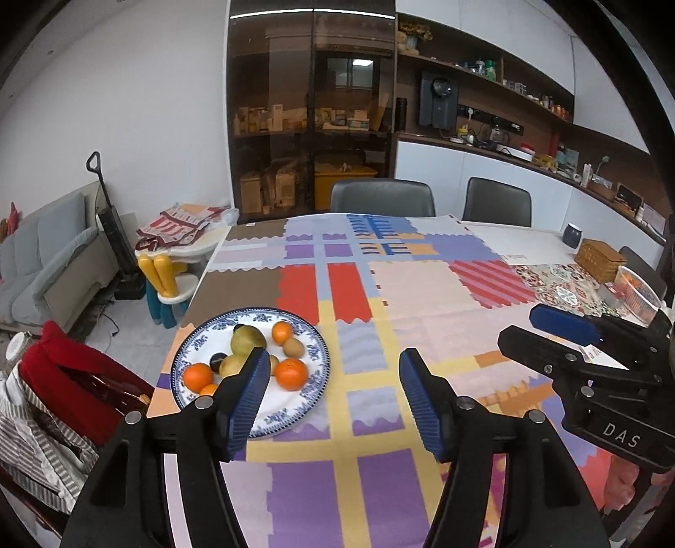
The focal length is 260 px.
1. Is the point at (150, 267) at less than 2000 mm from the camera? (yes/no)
yes
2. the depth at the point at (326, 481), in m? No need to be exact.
approximately 0.21 m
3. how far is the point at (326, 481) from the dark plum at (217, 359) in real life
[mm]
approximately 196 mm
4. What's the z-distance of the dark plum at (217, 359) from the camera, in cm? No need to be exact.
approximately 30 cm
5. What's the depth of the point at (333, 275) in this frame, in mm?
approximately 509 mm
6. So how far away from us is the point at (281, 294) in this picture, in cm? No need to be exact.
approximately 46 cm
